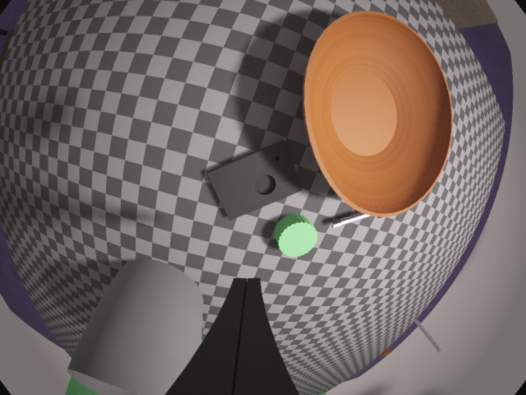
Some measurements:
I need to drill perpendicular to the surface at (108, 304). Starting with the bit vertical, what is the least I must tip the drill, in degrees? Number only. 89
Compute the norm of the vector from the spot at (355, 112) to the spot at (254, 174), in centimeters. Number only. 11.5
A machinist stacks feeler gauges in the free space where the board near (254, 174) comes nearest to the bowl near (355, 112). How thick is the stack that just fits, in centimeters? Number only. 2.6
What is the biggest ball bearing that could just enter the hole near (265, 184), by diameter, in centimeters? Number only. 1.8
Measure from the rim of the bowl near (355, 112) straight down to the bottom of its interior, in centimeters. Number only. 5.0
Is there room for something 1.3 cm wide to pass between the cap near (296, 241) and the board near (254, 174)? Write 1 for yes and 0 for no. 1
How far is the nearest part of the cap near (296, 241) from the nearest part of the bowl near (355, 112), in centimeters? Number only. 4.5
